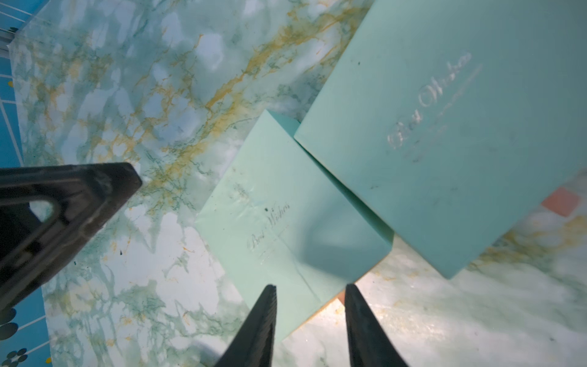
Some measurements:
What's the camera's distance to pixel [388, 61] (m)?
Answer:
0.087 m
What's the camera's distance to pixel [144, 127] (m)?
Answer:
0.218 m
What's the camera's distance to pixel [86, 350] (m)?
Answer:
0.317 m
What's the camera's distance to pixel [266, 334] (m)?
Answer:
0.074 m
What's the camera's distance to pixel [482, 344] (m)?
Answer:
0.108 m
